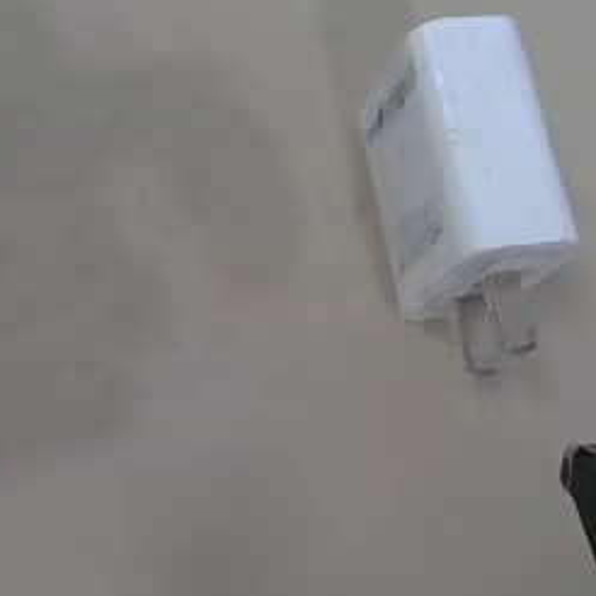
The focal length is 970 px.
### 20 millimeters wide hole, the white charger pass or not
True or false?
False.

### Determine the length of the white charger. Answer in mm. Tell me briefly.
Looks like 65 millimeters.

